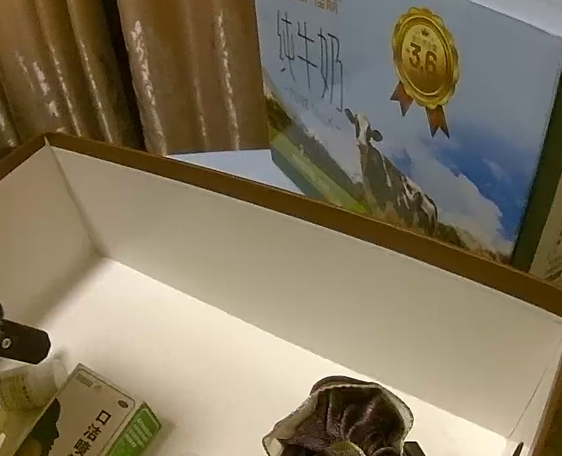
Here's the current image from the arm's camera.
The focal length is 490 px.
Estimate the real-world distance between the spot at pixel (507, 155) and the spot at pixel (315, 423).
[1] 128 millimetres [2] 225 millimetres [3] 73 millimetres
1
Estimate the true distance between the spot at pixel (377, 362) and the spot at pixel (185, 347).
[1] 125 millimetres [2] 62 millimetres
1
Give the depth of the spot at pixel (81, 36) relative to the camera.
[1] 1274 millimetres [2] 815 millimetres
1
What's the depth of the spot at pixel (338, 223) in this frame?
[1] 621 millimetres [2] 360 millimetres [3] 208 millimetres
3
How far is the spot at pixel (377, 362) from where the picture was taken?
[1] 257 millimetres [2] 464 millimetres
1
I need to know: is the spot at pixel (207, 333) over 700 millimetres from the camera?
[1] Yes [2] No
2
